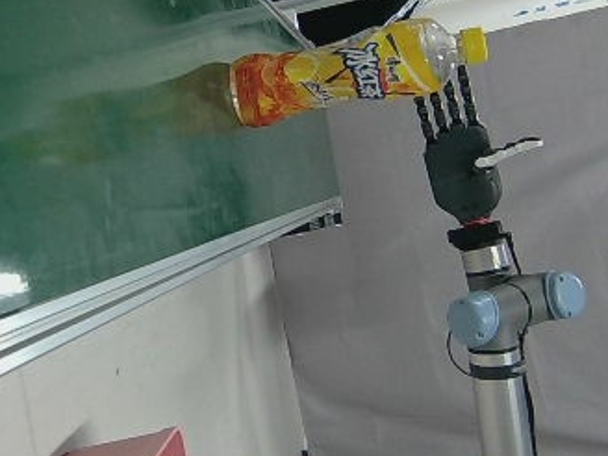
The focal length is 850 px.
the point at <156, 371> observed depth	3 feet
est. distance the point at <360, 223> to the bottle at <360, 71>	3 feet
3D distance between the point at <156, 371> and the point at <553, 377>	3 feet
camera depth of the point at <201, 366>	4 feet
